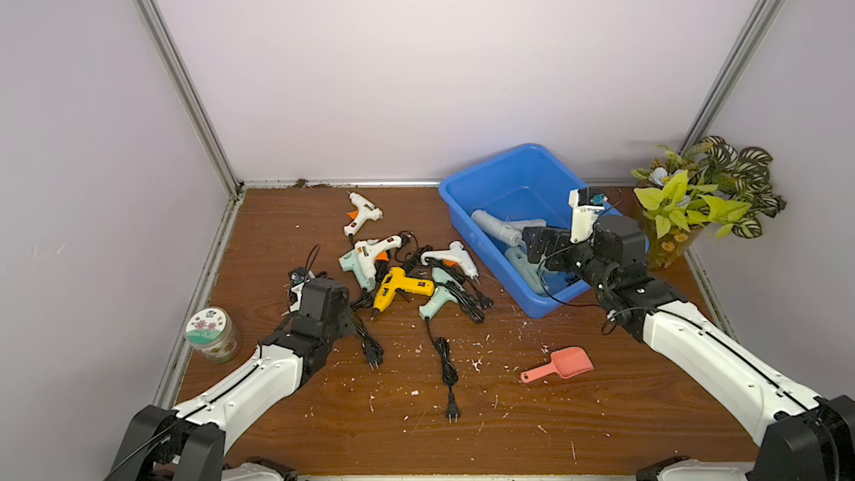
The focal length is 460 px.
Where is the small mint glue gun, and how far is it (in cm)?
(443, 294), 99.3 cm
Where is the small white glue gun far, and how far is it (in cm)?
(365, 210), 117.4 cm
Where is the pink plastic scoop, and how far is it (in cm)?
(573, 360), 91.2 cm
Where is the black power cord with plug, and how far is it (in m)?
(450, 374), 0.897 m
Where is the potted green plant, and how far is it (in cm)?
(675, 193), 87.2 cm
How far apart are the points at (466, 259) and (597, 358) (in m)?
0.344
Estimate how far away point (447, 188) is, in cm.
107.5
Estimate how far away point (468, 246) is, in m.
1.094
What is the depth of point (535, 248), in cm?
75.9
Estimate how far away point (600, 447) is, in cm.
82.7
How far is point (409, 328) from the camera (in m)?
0.977
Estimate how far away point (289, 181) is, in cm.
129.3
